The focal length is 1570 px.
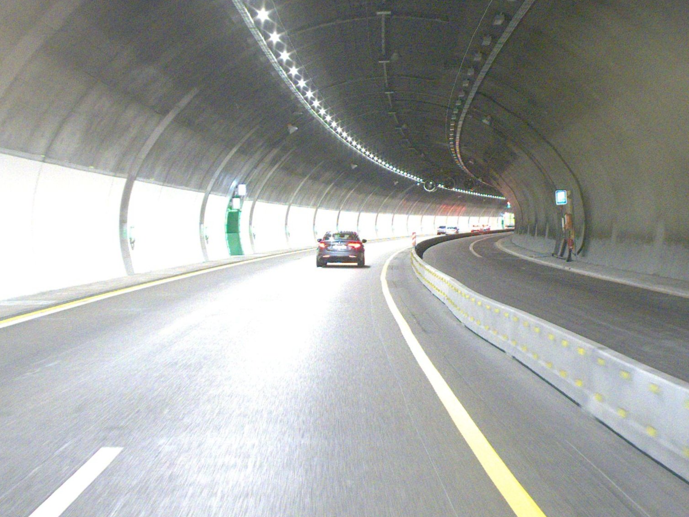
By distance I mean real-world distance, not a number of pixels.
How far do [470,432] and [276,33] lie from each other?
3617cm

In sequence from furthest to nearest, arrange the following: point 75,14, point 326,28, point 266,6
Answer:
point 326,28 > point 266,6 > point 75,14

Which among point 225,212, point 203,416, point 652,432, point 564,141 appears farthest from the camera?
point 225,212

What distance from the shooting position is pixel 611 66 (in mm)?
44811

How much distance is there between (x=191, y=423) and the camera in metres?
12.2

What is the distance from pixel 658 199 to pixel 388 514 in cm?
4462

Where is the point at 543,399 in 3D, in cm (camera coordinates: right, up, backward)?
(180, -126, -1422)

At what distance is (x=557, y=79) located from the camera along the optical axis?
54064 millimetres

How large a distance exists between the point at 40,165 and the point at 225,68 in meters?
14.0

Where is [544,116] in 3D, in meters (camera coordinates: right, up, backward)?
(8.39, 5.93, -65.91)

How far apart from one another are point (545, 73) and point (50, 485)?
46.3 meters

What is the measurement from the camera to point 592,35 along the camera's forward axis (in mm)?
42552

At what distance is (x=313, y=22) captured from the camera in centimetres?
4740

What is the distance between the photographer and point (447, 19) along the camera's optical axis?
4964cm

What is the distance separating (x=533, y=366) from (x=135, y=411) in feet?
20.0

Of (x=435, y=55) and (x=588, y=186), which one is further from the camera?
(x=588, y=186)

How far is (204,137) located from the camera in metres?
56.5

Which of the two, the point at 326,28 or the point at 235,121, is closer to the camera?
the point at 326,28

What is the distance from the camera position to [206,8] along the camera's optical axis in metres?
37.3

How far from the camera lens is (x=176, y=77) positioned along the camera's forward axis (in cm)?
4310

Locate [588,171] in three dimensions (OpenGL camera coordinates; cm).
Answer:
(1050, 374, -6765)

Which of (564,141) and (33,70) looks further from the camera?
(564,141)

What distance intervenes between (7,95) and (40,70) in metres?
1.25
